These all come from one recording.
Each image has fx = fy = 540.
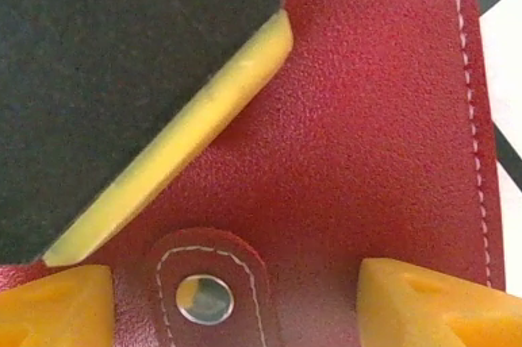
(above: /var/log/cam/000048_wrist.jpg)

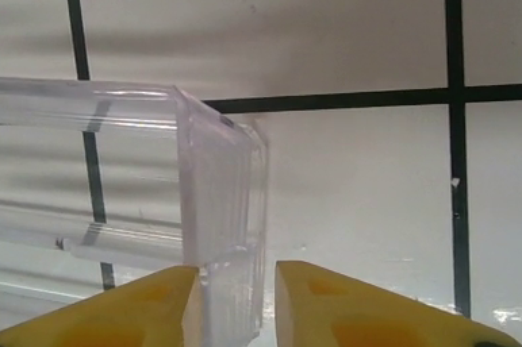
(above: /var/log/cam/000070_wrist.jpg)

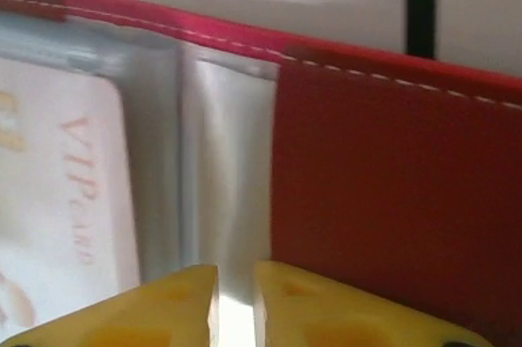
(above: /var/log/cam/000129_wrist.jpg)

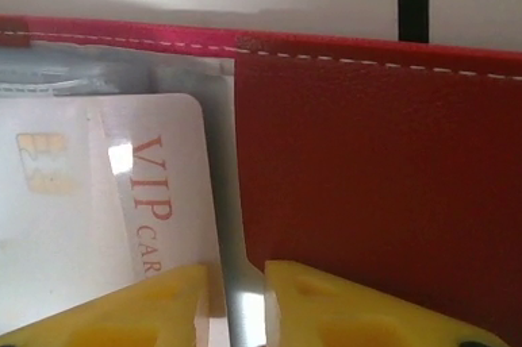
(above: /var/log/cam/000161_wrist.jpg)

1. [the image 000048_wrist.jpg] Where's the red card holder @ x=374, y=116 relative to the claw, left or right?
Right
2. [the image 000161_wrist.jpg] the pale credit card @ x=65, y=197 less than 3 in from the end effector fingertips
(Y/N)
Y
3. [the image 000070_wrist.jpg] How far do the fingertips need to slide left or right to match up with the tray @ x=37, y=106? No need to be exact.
2 in left
